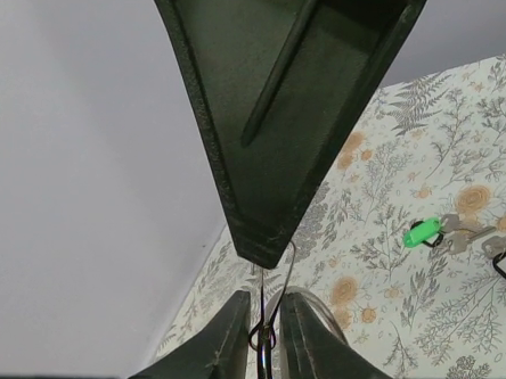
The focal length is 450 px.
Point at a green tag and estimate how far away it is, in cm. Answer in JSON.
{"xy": [431, 228], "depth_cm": 50.5}
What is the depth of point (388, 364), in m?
0.45
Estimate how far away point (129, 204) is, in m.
0.74
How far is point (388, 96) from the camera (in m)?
0.72
